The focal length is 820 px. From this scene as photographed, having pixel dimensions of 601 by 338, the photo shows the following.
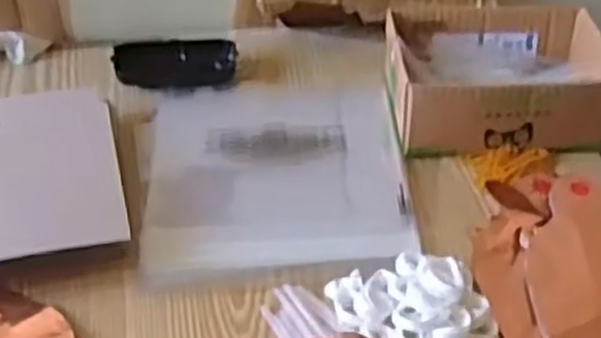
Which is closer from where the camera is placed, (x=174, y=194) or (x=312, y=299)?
(x=312, y=299)

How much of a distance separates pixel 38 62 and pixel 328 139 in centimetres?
29.6

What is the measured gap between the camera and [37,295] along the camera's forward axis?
579 millimetres

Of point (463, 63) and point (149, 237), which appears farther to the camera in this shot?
point (463, 63)

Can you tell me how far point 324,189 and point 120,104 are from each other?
0.213 metres

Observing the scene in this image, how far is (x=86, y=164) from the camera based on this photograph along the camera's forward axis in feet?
2.053

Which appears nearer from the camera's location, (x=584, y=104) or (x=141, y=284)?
(x=141, y=284)

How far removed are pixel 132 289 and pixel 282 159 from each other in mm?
174

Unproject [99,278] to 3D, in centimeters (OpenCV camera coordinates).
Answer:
(-14.2, 7.8, 58.8)

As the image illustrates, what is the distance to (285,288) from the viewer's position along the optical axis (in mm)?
583

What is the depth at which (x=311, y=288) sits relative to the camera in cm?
58.2

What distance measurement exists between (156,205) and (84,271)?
3.16 inches

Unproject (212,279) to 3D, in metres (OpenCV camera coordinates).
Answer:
(-0.063, 0.079, 0.589)

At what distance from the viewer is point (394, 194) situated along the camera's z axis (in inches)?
25.55

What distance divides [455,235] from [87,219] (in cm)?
27.1

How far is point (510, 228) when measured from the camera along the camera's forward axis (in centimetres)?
61.0

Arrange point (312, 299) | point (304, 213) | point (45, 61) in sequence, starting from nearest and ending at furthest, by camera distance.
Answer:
1. point (312, 299)
2. point (304, 213)
3. point (45, 61)

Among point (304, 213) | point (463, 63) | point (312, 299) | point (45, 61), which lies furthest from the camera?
point (45, 61)

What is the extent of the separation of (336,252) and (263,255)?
0.053 meters

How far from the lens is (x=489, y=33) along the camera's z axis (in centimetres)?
75.1

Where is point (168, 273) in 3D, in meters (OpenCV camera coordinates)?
(-0.094, 0.075, 0.594)

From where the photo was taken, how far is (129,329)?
0.555m

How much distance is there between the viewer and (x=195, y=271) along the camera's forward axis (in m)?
0.595
